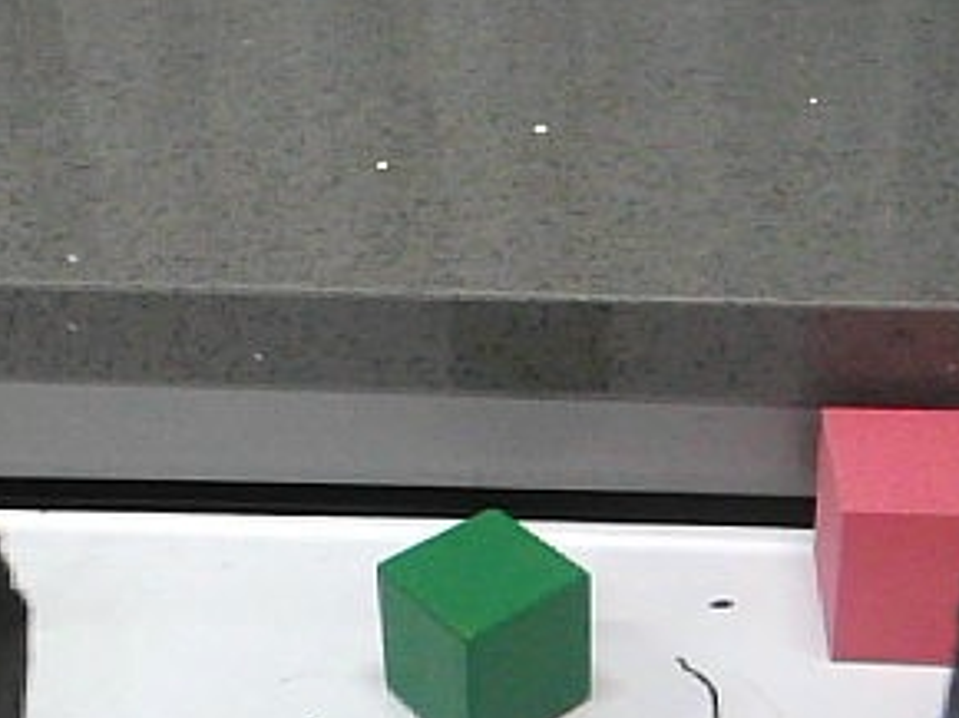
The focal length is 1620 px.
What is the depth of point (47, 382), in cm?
59.6
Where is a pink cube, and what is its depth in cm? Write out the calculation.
Position in the image: (914, 481)
Edge pixels: (924, 411), (924, 663)
Apparent span = 663 - 411 = 252 px
Physical span ~ 8.2 cm
Distance from the camera = focal length * physical span / apparent span = 1620 * 8.2 / 252 = 52.7 cm
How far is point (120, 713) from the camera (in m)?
0.517
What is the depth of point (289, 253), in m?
0.594
